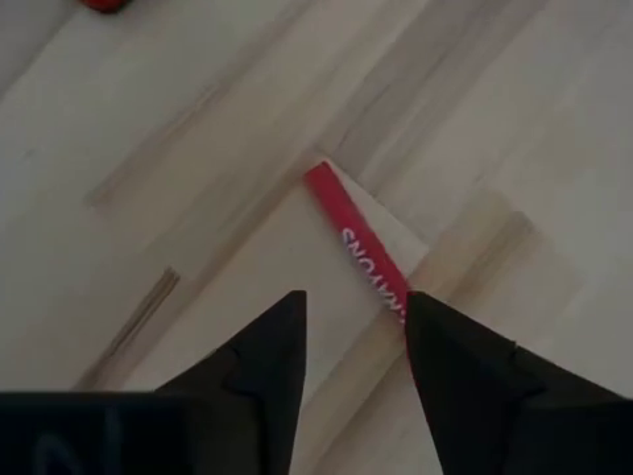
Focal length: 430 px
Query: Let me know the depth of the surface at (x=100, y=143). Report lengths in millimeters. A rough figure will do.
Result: 113 mm
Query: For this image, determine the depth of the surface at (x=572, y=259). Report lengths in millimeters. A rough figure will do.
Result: 131 mm
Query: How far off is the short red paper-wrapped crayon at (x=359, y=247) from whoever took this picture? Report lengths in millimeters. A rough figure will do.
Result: 121 mm
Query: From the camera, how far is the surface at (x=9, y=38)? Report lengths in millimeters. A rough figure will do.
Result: 110 mm
